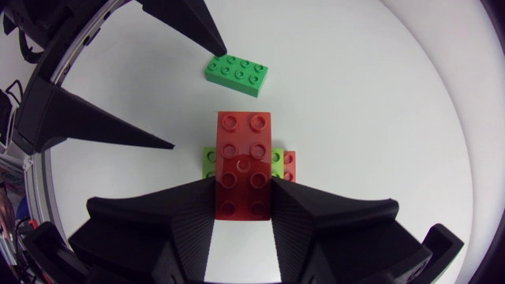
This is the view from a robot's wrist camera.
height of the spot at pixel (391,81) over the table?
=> 0.0 in
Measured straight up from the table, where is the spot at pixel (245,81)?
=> 0.8 in
